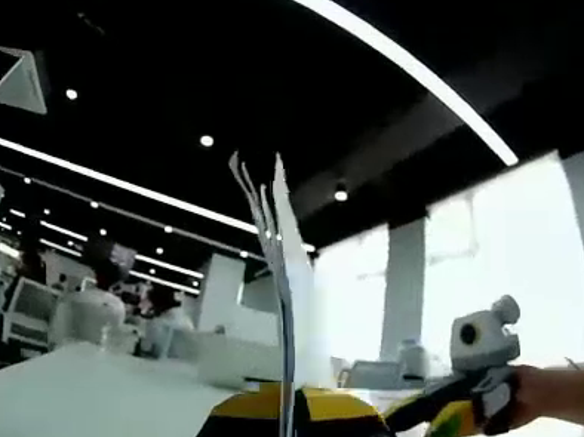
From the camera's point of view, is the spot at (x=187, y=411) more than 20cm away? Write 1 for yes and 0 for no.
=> 1
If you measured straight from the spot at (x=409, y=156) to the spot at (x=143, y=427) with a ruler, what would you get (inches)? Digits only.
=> 130.5
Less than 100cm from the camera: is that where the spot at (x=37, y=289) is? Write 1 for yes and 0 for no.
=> 0
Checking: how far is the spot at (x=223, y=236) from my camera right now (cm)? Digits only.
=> 573.8
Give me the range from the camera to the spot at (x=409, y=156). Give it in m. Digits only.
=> 3.127
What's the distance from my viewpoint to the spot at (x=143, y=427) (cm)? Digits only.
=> 27.6
